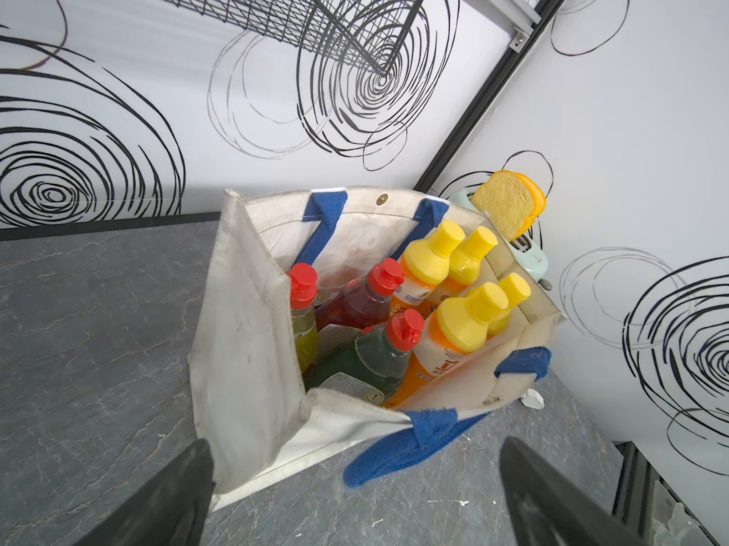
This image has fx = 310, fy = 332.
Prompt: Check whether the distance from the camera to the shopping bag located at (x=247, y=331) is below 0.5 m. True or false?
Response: True

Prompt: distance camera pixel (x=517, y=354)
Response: About 0.281 m

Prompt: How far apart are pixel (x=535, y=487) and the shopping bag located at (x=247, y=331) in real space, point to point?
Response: About 0.185 m

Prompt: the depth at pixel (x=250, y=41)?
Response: About 0.383 m

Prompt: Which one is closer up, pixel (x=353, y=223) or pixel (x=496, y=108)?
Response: Pixel (x=353, y=223)

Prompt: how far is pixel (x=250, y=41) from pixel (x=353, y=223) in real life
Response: About 0.273 m

